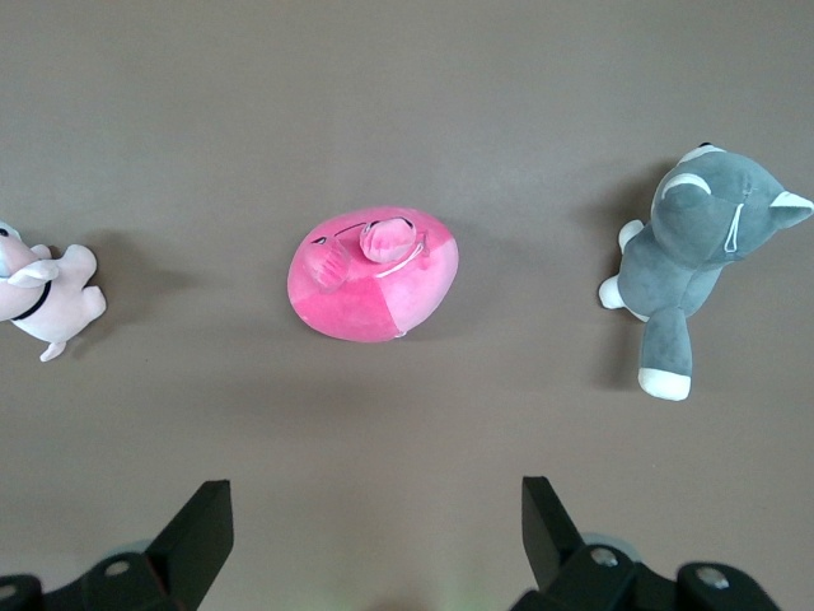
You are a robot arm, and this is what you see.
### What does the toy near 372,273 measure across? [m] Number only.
0.175

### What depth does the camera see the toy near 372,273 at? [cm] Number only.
46.6

